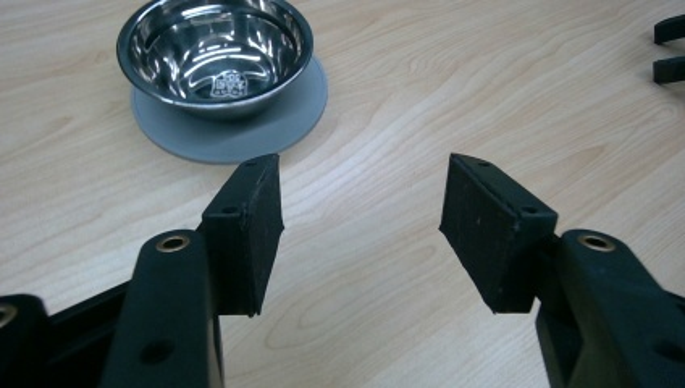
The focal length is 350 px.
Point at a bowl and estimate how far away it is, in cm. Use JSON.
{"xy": [212, 54], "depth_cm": 29.6}
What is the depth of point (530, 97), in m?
0.328
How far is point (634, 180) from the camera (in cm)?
29.0
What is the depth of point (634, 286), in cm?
6.2
